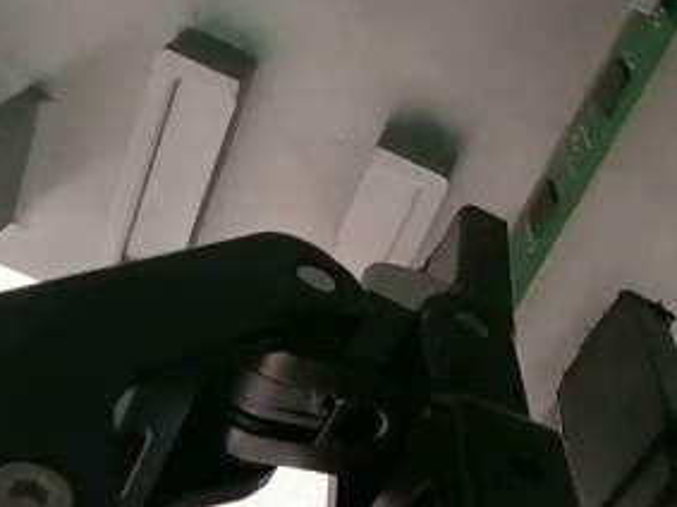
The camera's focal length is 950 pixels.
[INFO] distance from camera to the spot at column 218, row 448: 10.8 cm
[INFO] distance from camera to the spot at column 293, row 13: 20.5 cm
[INFO] the spot at column 443, row 34 depth value: 20.1 cm
[INFO] the spot at column 661, row 161 z-depth: 20.4 cm
